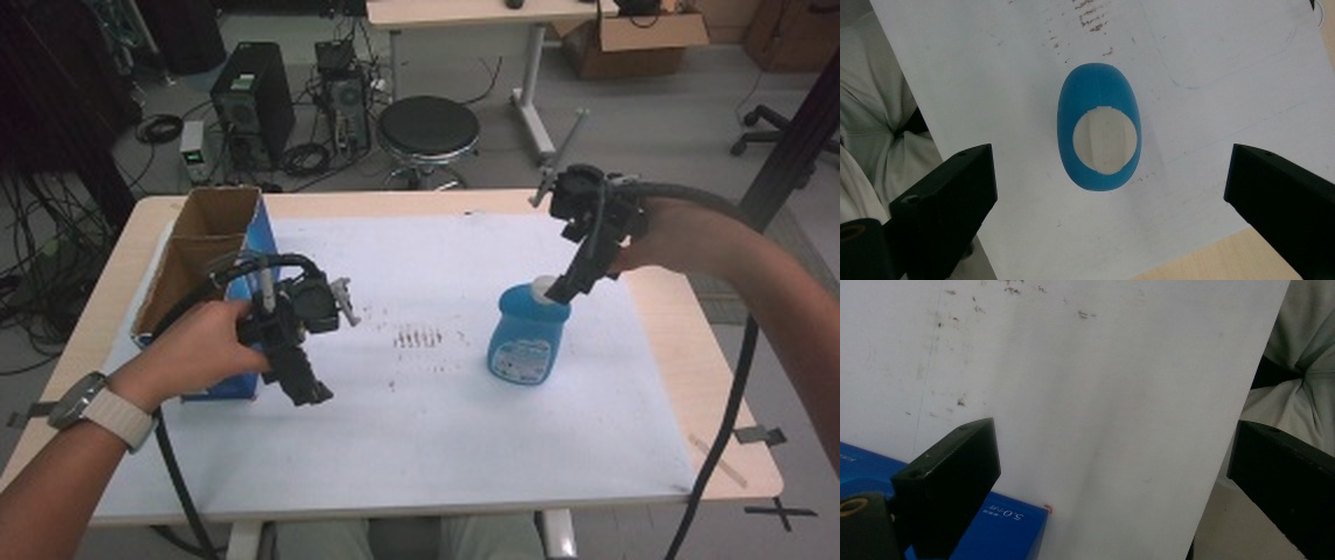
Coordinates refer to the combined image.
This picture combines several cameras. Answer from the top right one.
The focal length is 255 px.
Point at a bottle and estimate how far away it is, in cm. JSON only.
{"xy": [1099, 126], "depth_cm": 12.6}
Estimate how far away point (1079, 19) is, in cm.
30.9
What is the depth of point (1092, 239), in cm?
32.4
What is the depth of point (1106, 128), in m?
0.126
